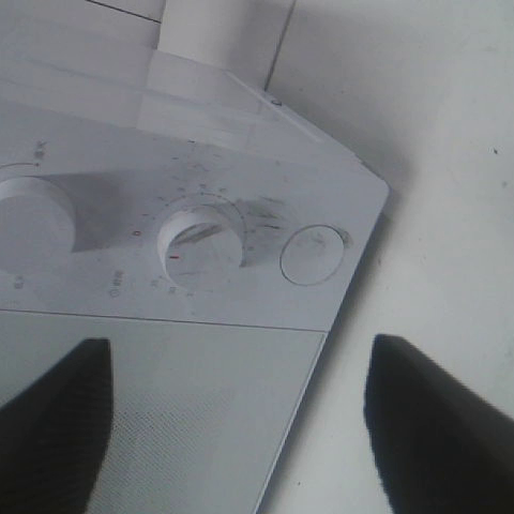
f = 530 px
How far left or right of the fingertips is the round button?

right: 42 millimeters

How far away does the round button sit from the point where this was shot?

275 millimeters

